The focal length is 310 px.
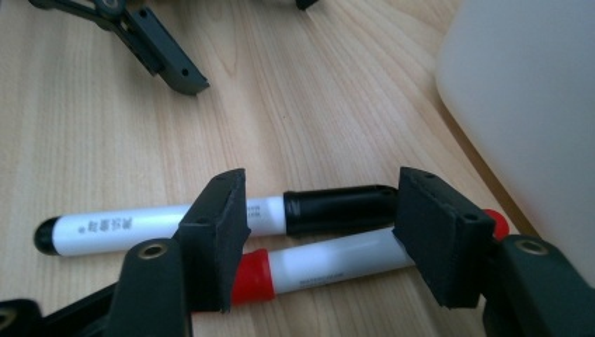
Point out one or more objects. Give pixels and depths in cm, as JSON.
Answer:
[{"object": "black-capped marker", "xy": [167, 222], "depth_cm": 9.6}, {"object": "red-capped marker", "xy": [330, 266], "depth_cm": 10.7}]

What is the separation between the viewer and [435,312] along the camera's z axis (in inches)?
4.30

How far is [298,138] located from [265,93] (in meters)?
0.033

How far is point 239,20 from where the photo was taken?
0.188 meters

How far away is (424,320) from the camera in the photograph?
108 millimetres

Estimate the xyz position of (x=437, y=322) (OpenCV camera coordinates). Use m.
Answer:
(0.050, 0.055, 0.108)

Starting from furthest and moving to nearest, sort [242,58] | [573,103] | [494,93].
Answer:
[242,58] → [494,93] → [573,103]

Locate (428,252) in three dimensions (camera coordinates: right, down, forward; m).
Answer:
(0.034, 0.021, 0.078)

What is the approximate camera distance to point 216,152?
0.459 feet

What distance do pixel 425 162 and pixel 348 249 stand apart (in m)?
0.060

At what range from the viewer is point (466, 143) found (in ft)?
0.478

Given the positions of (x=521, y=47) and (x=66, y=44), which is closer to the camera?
(x=521, y=47)

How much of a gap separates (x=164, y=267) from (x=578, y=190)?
121 mm

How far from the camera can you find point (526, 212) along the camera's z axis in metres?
0.117

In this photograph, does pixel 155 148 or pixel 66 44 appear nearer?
pixel 155 148

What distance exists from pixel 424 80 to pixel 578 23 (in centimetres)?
8.4

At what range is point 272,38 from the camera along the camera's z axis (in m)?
0.180

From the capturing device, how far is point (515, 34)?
100 millimetres
